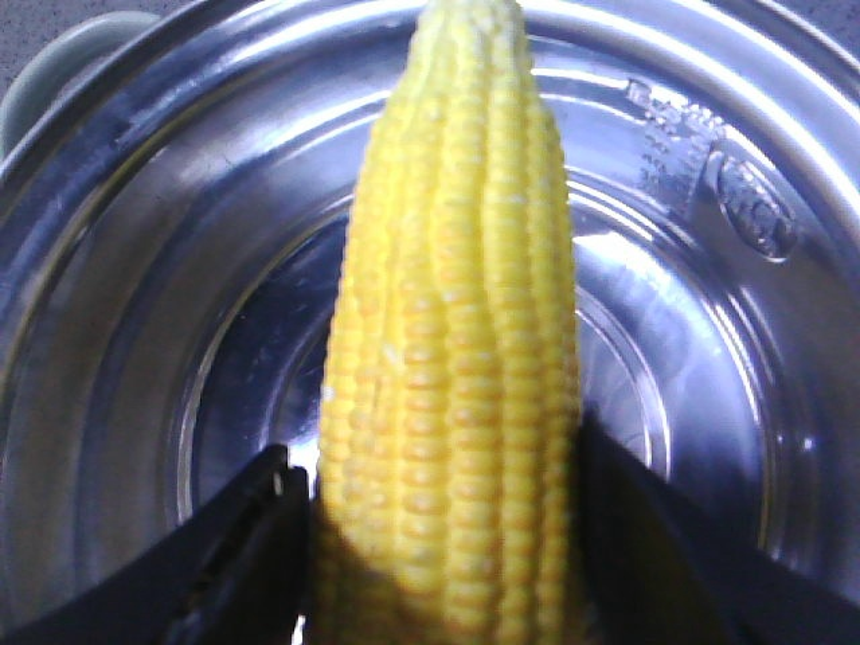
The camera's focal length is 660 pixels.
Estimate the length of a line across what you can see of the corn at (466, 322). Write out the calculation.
Physical span ≈ 4.0 cm
Edge pixels: (332, 322), (574, 322)
Span in pixels = 574 − 332 = 242 px
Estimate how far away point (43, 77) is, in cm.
19.5
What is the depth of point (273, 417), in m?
0.209
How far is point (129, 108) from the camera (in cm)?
16.9
